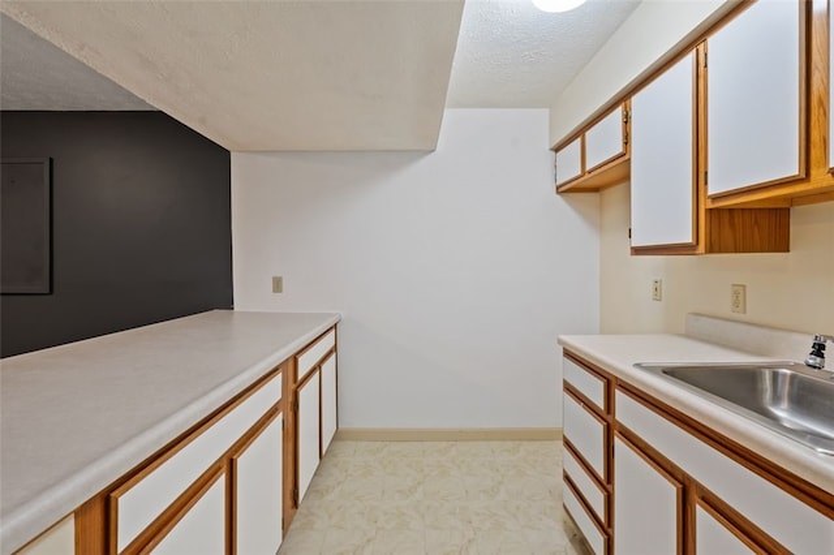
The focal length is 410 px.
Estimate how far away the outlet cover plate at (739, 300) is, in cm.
159.7
